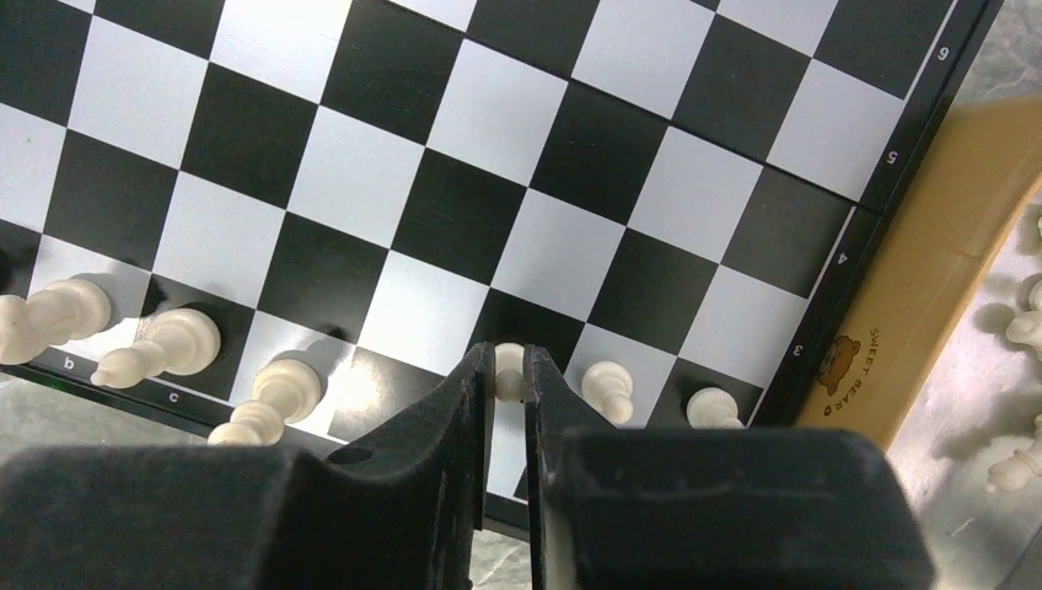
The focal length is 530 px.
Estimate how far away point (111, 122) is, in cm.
14.8
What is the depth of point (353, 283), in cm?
16.0
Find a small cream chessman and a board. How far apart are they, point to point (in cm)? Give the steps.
Small cream chessman: pixel (63, 314), depth ≈ 14.5 cm
Board: pixel (403, 178), depth ≈ 15.5 cm
Difference across the image ≈ 9.9 cm
Depth difference = 15.5 - 14.5 = 1.0 cm
Total distance = √(difference across the image² + depth difference²) = √(9.9² + 1.0²) = 10.0 cm
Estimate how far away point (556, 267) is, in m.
0.16
